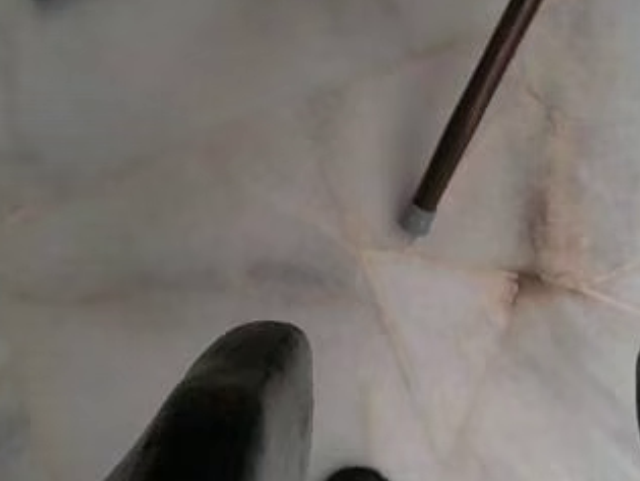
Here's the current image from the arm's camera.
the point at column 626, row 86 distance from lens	27.2 in
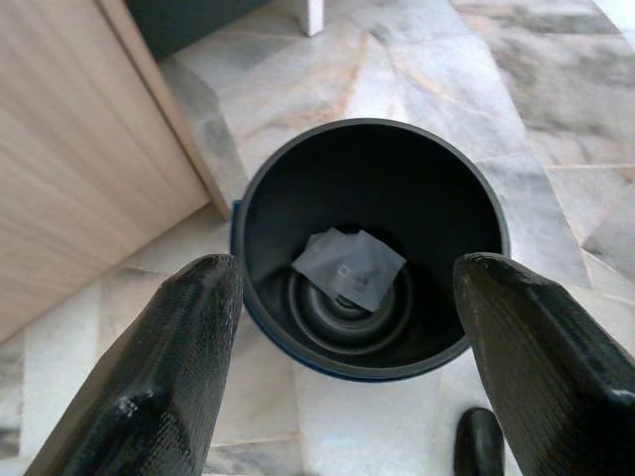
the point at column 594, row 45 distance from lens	34.7 in
